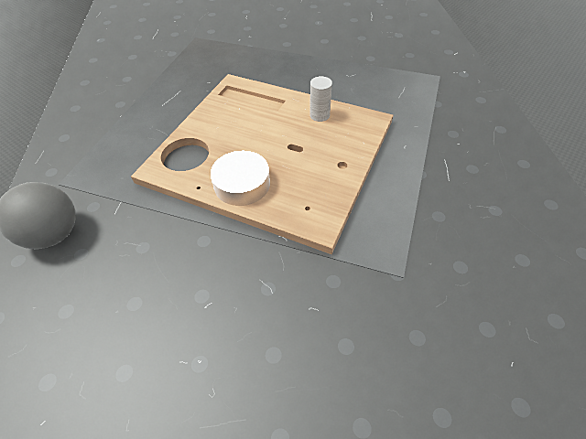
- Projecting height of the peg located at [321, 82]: 4.1cm
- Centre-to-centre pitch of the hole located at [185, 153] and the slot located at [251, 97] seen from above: 11.2cm
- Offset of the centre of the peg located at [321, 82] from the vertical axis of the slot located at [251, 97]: 8.6cm
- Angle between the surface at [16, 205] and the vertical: 69 degrees
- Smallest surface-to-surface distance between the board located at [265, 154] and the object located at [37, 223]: 5.8cm
